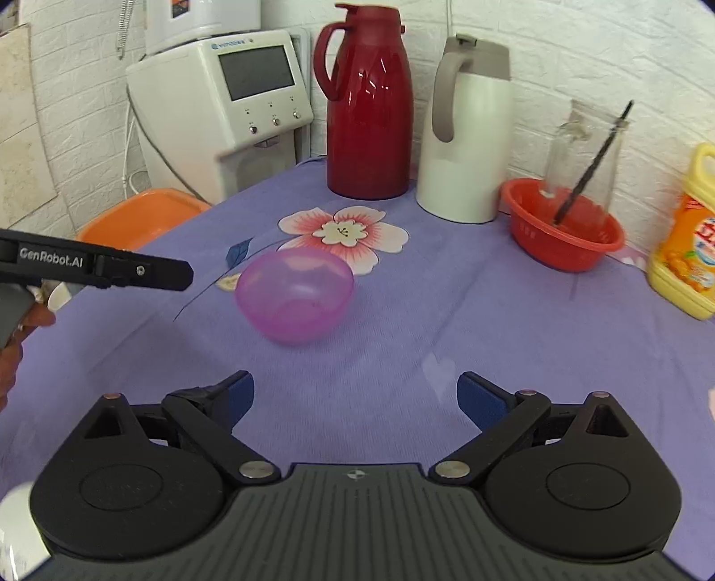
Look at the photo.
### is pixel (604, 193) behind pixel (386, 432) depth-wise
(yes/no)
yes

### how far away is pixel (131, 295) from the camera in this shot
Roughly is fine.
321 mm.

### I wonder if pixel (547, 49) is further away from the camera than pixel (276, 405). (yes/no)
yes

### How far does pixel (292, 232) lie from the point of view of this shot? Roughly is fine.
Depth: 411 mm.

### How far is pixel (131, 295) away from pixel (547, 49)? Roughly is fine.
658 mm

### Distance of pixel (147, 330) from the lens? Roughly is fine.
Its depth is about 285 mm.

